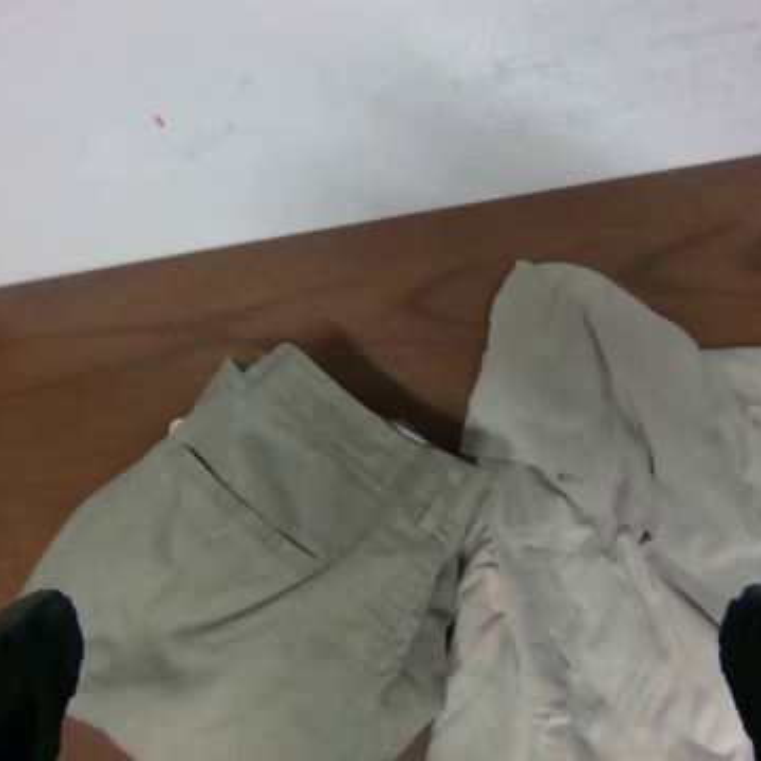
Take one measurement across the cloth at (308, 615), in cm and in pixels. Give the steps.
Physical size ≈ 26.2 cm
Edges: (111, 482), (440, 705)
Size in pixels = √((440 − 111)² + (705 − 482)²) = 397 px
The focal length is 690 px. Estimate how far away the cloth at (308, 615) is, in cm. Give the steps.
Depth = focal length × physical size ÷ size in pixels = 690 × 26.2 ÷ 397 = 45.5 cm
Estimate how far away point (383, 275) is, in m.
0.652
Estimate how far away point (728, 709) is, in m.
0.440
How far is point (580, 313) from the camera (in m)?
0.585
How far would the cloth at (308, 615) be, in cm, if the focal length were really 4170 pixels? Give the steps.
Depth = focal length × physical size ÷ size in pixels = 4170 × 26.2 ÷ 397 = 275.2 cm
